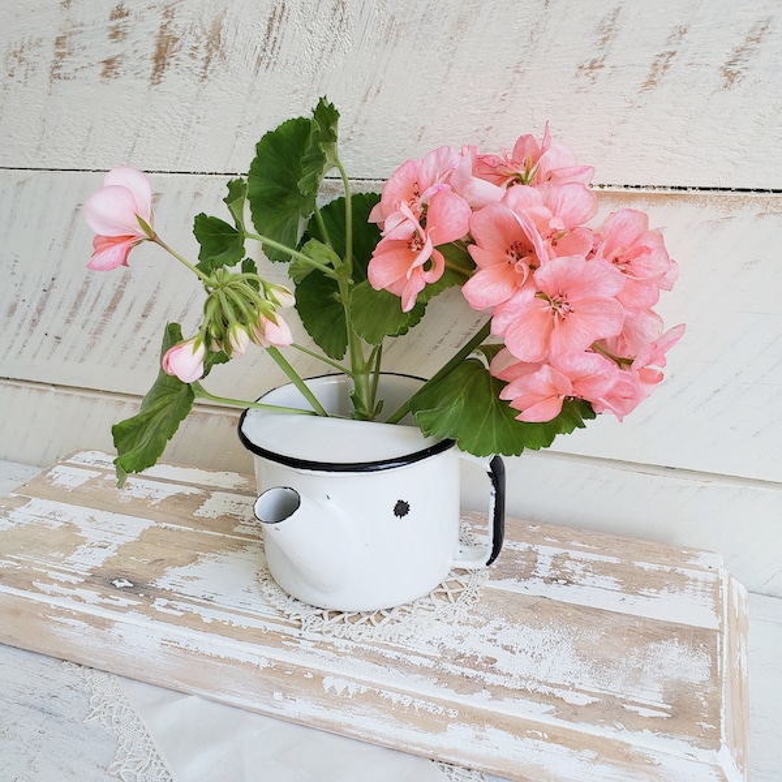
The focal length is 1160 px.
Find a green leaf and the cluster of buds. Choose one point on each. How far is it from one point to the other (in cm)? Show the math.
Green leaf: pixel (486, 415), depth ~ 53.9 cm
Cluster of buds: pixel (232, 322), depth ~ 49.6 cm
Difference in the image plane ~ 11.9 cm
Depth difference = 53.9 - 49.6 = 4.3 cm
Total distance = sqrt(difference in the image plane**2 + depth difference**2) = sqrt(11.9**2 + 4.3**2) = 12.7 cm
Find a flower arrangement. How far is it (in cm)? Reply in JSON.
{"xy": [392, 276], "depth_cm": 52.0}
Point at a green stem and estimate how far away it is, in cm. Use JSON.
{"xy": [245, 404], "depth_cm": 57.1}
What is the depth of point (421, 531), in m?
0.56
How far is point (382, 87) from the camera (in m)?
0.63
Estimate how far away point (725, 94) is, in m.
0.57
